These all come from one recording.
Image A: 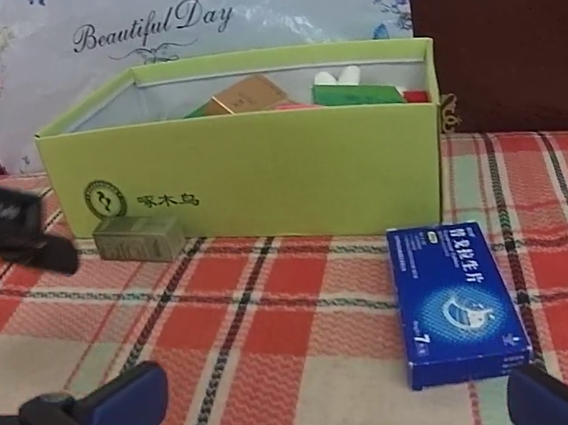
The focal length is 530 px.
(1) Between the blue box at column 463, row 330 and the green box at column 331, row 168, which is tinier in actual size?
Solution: the blue box
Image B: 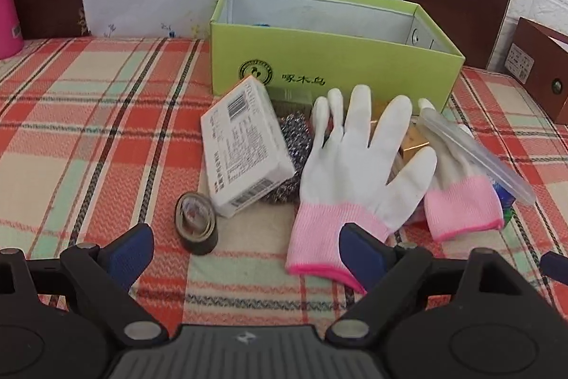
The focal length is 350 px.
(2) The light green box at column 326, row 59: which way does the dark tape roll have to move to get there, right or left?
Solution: right
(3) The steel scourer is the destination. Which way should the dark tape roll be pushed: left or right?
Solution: right
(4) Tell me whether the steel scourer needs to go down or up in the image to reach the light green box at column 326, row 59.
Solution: up
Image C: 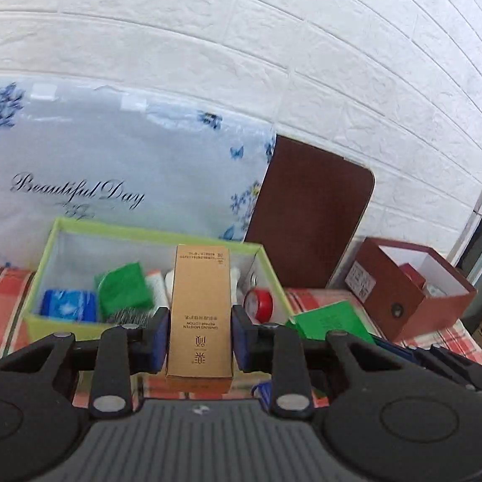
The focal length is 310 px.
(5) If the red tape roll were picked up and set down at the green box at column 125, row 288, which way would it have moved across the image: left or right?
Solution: left
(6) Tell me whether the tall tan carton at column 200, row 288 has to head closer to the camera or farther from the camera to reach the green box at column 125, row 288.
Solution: farther
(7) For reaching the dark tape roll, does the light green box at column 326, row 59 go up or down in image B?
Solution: down
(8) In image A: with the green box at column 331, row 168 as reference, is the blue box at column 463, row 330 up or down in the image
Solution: down
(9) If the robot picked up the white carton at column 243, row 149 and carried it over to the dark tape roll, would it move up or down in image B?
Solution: down
